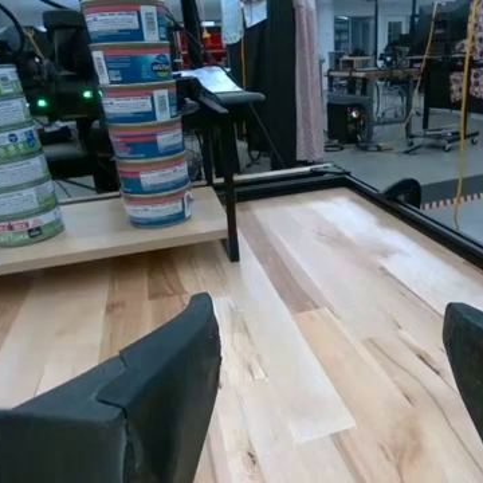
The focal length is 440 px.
[request] If I'm looking through this camera, how far away is the can at pixel (x=134, y=62), in cm? Digits only.
[reply] 45.0
[request] How long does the can at pixel (x=134, y=62) measure from end to end, in cm? Digits only.
[reply] 7.8
[request] How wide is the can at pixel (x=134, y=62) from the gripper's point of view, in cm? Digits only.
[reply] 3.9
